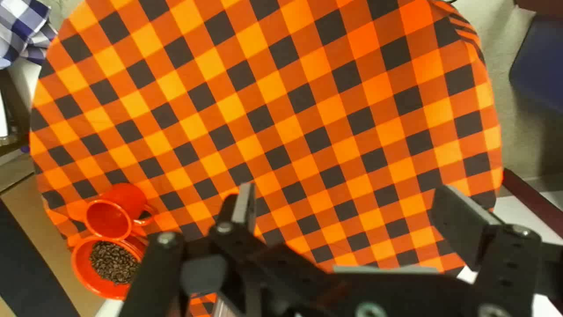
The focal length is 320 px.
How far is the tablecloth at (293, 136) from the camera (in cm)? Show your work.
Physical size ~ 85.2 cm
Edge pixels: (30, 136), (500, 136)
Size in pixels = 500 - 30 = 470 px
Depth = focal length * physical size / size in pixels = 320 * 85.2 / 470 = 58.0 cm
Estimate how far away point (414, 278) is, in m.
0.095
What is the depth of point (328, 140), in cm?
57.1
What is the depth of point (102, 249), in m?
0.692
